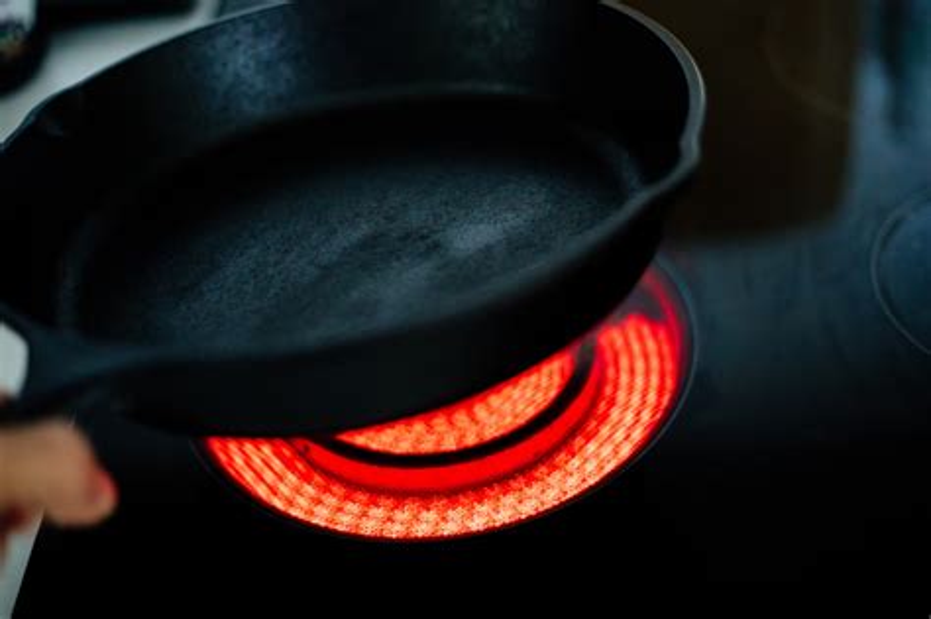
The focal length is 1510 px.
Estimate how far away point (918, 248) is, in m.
0.668
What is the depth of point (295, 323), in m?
0.561
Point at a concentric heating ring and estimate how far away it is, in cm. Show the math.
Pixel: (484, 441)
Opposite edges: (272, 507), (684, 370)
Apparent size = √((684 - 272)² + (507 - 370)²) = 434 px
Real size ≈ 17.5 cm
Distance from the camera = focal length × real size / apparent size = 1510 × 17.5 / 434 = 60.9 cm
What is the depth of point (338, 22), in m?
0.650
